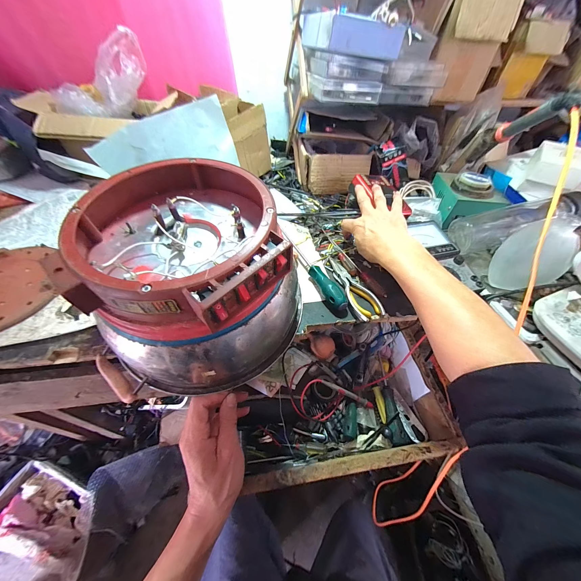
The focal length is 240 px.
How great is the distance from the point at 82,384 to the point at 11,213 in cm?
41.3

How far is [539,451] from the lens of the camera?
0.573 feet

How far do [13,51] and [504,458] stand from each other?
105.5 cm

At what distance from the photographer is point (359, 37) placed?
388 millimetres

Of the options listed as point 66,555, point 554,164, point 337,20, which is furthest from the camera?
point 66,555

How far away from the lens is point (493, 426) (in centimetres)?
20.7

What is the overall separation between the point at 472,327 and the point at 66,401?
2.150 feet

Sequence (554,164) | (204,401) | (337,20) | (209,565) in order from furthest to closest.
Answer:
(554,164), (209,565), (337,20), (204,401)

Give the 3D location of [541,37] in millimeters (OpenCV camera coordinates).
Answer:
(512, -516, 498)

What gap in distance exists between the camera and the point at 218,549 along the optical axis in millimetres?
430

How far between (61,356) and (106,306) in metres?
0.214

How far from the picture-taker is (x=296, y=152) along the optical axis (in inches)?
25.45

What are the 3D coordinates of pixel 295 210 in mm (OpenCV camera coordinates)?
(12, -187, 568)

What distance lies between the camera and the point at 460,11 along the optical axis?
420 mm

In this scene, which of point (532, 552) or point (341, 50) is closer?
point (532, 552)

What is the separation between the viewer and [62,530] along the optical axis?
0.687 meters

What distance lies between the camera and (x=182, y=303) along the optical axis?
0.702 feet

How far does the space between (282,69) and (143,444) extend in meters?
1.309

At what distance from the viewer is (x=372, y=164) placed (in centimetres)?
56.1

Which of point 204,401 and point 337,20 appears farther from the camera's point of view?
point 337,20

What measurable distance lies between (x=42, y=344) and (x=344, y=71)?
25.87 inches

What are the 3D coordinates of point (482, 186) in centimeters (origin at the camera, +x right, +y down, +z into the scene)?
(37.9, -20.6, 48.3)

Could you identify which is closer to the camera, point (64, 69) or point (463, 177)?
point (463, 177)
